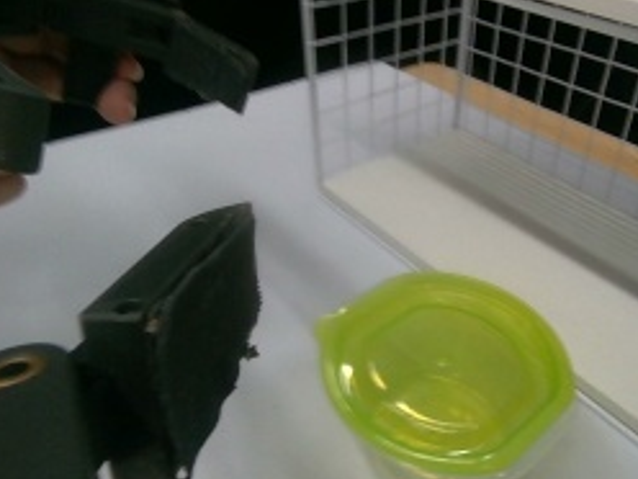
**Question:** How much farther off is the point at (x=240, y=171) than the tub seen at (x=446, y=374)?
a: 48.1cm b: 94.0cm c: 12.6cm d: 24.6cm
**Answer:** d: 24.6cm

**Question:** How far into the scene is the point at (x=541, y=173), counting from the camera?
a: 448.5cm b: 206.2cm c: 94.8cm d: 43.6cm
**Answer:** d: 43.6cm

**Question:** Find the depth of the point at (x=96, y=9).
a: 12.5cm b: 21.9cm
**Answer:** b: 21.9cm

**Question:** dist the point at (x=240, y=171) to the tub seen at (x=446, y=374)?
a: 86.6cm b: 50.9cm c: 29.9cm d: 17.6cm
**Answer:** c: 29.9cm

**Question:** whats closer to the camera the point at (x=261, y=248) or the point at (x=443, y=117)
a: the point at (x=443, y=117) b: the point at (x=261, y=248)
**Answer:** b: the point at (x=261, y=248)

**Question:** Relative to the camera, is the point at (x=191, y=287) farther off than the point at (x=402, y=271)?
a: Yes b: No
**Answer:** b: No

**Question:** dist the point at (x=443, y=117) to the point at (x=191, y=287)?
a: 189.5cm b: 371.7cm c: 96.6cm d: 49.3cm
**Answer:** d: 49.3cm

